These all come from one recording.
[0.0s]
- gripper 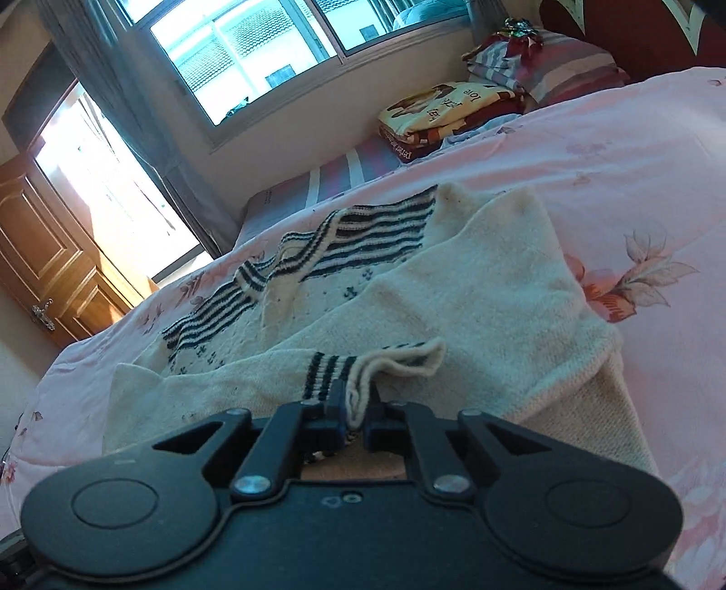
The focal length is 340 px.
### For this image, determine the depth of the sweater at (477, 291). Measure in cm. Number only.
19.0

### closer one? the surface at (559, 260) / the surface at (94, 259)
surface at (559, 260)

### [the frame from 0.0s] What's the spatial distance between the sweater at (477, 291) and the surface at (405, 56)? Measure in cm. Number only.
173.8

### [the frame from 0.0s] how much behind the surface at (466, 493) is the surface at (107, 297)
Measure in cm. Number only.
180.1

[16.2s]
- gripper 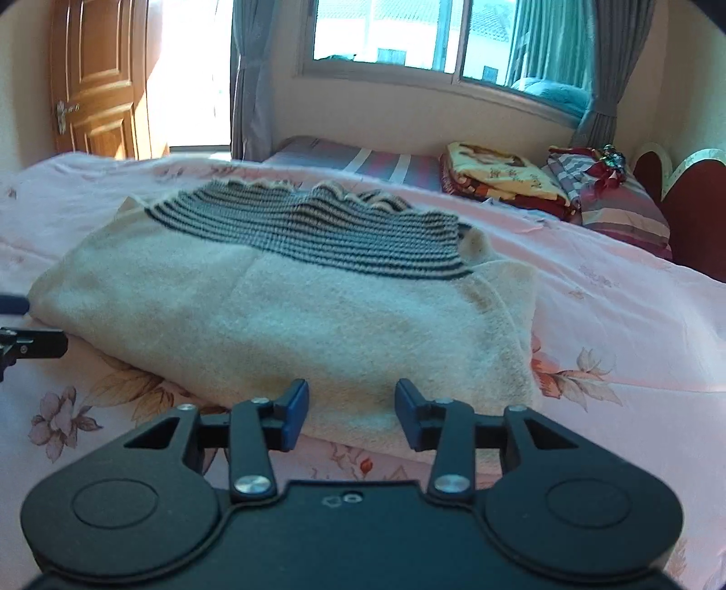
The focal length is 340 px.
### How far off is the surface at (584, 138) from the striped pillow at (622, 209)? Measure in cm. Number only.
72.3

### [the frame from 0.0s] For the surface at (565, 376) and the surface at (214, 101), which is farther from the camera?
surface at (214, 101)

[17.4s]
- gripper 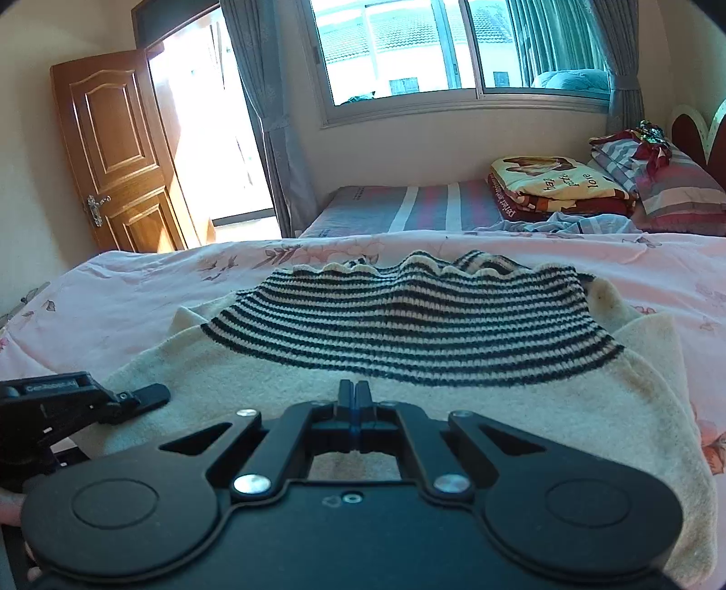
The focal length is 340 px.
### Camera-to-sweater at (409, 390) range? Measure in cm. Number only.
18.4

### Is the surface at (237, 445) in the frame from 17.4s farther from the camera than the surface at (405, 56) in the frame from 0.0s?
nope

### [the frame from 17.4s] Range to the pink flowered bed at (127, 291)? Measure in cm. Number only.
44.5

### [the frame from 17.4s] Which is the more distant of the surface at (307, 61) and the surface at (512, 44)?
surface at (512, 44)

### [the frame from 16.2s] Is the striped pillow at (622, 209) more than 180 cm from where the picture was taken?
nope

